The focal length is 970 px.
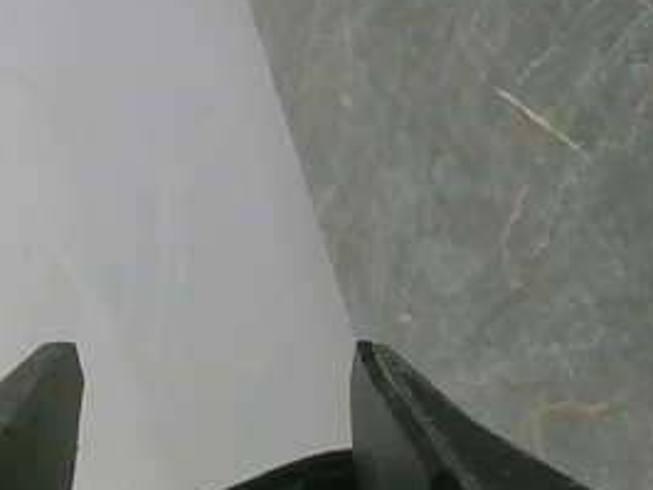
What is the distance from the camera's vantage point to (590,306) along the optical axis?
0.435 m

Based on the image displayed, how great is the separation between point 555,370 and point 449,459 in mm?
399

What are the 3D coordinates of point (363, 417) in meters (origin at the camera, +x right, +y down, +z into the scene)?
(0.005, 0.024, 0.136)

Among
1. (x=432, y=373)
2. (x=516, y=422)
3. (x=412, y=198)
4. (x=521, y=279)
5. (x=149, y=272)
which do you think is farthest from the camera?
(x=149, y=272)

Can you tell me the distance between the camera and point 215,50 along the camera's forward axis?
848 millimetres

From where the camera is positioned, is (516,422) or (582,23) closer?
(582,23)

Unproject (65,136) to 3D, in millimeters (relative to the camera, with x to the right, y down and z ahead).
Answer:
(-224, -93, 807)

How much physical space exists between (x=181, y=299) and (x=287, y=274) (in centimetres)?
9.6

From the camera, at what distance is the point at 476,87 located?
0.471 meters

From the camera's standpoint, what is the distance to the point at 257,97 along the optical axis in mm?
835

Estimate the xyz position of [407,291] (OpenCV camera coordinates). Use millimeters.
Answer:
(52, 30, 639)

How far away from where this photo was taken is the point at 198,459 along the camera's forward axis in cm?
81.7

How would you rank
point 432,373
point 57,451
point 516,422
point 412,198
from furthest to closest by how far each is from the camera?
point 432,373 > point 412,198 > point 516,422 > point 57,451

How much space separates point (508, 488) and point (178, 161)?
2.498 feet

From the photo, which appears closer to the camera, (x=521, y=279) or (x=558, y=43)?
(x=558, y=43)

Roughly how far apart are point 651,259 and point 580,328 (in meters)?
0.075

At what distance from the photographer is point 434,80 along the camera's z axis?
20.13 inches

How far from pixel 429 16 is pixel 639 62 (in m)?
0.159

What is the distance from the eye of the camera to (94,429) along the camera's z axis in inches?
31.28

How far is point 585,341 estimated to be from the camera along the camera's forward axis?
449 millimetres

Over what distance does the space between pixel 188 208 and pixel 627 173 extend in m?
0.507

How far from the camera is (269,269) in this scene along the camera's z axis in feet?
2.775

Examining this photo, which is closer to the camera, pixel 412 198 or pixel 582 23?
pixel 582 23
